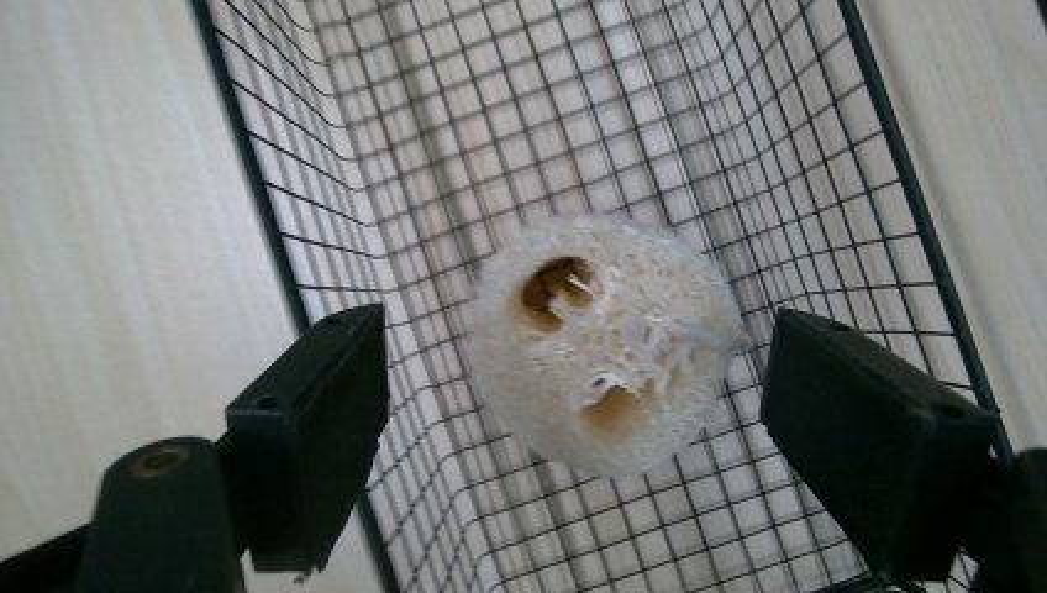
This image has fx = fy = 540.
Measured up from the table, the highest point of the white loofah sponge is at 86 millimeters.
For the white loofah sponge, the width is 58 millimeters.
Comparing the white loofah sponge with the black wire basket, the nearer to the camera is the white loofah sponge.
